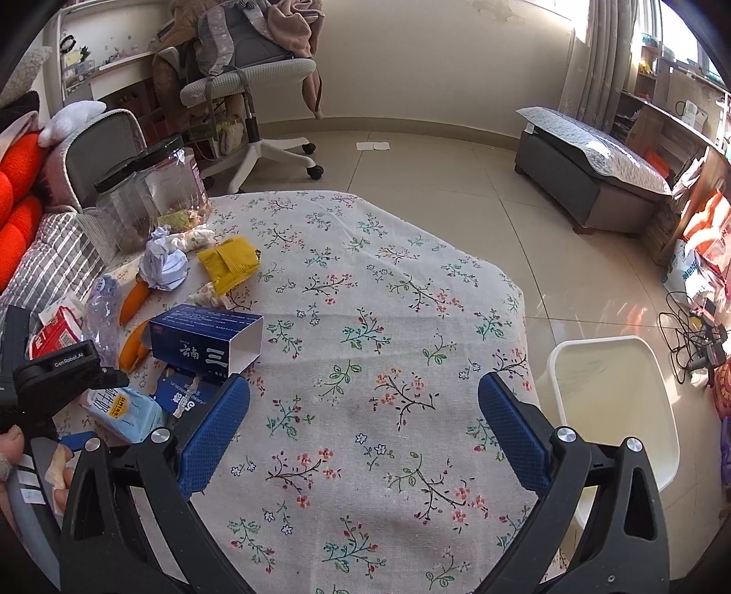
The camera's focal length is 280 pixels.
Query: Give me the depth of the spot at pixel column 175, row 341. In centimeters, please.
Result: 21 cm
Query: What's the front-to-back distance from the spot at pixel column 371, row 182 to the spot at pixel column 474, row 123, relative to the camera? In centimeters, please.
Result: 34 cm
Query: Please tell me the depth of the spot at pixel column 357, row 68 as seen from the camera. In centimeters, please.
Result: 121 cm
Query: So how far away from us is the spot at pixel column 491, row 149 in this picture? In centimeters, please.
Result: 136 cm
Query: What's the camera's distance to the spot at pixel column 366, row 91? In centimeters, please.
Result: 132 cm
